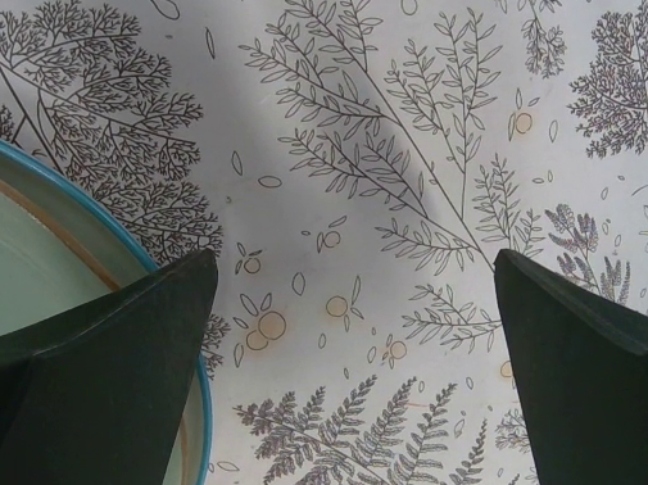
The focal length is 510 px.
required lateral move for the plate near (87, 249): left
